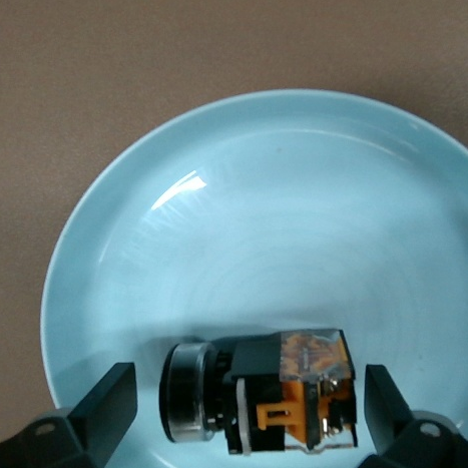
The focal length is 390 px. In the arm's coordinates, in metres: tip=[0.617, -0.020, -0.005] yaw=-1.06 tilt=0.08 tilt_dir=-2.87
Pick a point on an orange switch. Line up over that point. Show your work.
Orange switch: at (272, 390)
Where the gripper would land: (250, 385)
Offset right in the image: about 0.010 m
Offset up in the image: about 0.018 m
Image right, in the arm's axes = (cos(yaw), sin(yaw)) = (cos(-1.06), sin(-1.06)) = (0.489, -0.872)
Image up, in the arm's axes = (-sin(yaw), cos(yaw)) = (0.872, 0.489)
Move = offset right * image right + offset up * image up = 0.010 * (0.489, -0.872) + 0.018 * (0.872, 0.489) = (0.021, 0.000) m
Goal = tip + move = (0.617, -0.020) + (0.021, 0.000) = (0.638, -0.020) m
Length of the move = sqrt(0.021^2 + 0.000^2) = 0.021 m
Lined up before the move (within 0.02 m)? 0.021 >= 0.02, so no
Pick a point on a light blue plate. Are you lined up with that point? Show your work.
Light blue plate: at (303, 194)
Where the gripper would land: (250, 385)
Offset right in the image: about 0.022 m
Offset up in the image: about 0.080 m
Image right, in the arm's axes = (cos(yaw), sin(yaw)) = (cos(-1.06), sin(-1.06)) = (0.489, -0.872)
Image up, in the arm's axes = (-sin(yaw), cos(yaw)) = (0.872, 0.489)
Move = offset right * image right + offset up * image up = 0.022 * (0.489, -0.872) + 0.080 * (0.872, 0.489) = (0.081, 0.020) m
Goal = tip + move = (0.617, -0.020) + (0.081, 0.020) = (0.698, 0.000) m
Length of the move = sqrt(0.081^2 + 0.020^2) = 0.083 m
Lined up (within 0.02 m)? 0.083 >= 0.02, so no
